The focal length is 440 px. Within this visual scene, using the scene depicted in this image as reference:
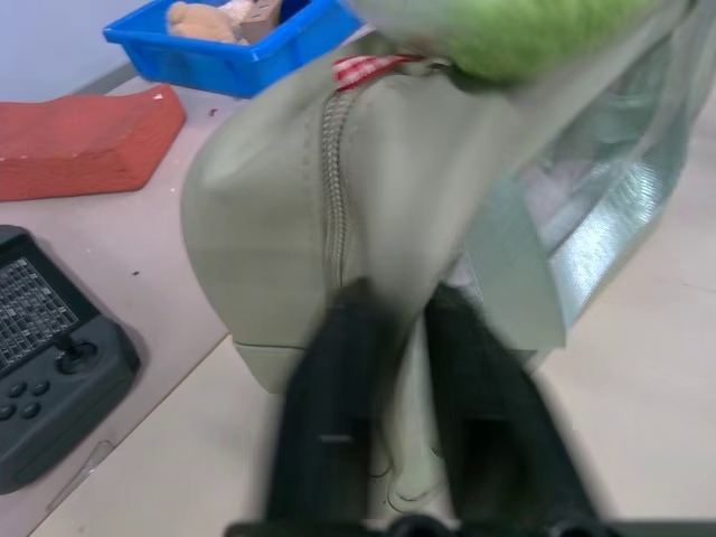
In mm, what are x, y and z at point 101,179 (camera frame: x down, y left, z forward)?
(-79, 222, 372)

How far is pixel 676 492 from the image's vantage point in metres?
0.174

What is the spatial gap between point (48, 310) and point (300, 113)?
0.811ft

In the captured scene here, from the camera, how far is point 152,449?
22.3 centimetres

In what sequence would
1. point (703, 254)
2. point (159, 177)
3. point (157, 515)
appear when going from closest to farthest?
point (157, 515), point (703, 254), point (159, 177)

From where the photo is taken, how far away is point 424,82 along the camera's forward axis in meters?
0.093

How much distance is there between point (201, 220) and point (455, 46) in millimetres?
75

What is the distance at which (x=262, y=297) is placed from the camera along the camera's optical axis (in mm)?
130

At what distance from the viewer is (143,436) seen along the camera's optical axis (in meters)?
0.228

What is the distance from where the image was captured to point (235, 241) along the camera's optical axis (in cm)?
11.9

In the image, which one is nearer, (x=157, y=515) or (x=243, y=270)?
(x=243, y=270)

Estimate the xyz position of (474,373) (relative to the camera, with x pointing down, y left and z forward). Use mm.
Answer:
(16, -18, 68)

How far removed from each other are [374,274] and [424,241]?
1.4 centimetres

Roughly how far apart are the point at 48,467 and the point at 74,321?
3.13 inches

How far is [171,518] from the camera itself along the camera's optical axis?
0.200 metres

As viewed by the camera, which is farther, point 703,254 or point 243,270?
point 703,254

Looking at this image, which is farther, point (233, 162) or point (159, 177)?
point (159, 177)

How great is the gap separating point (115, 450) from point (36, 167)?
0.917 feet

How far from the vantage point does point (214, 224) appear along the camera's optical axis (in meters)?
0.117

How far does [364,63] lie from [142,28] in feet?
1.818

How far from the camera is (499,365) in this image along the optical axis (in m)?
0.070

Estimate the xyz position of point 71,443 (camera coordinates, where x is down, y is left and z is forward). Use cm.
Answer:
(9.0, 15.0, 22.4)

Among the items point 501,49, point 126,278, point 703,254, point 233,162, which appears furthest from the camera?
point 126,278
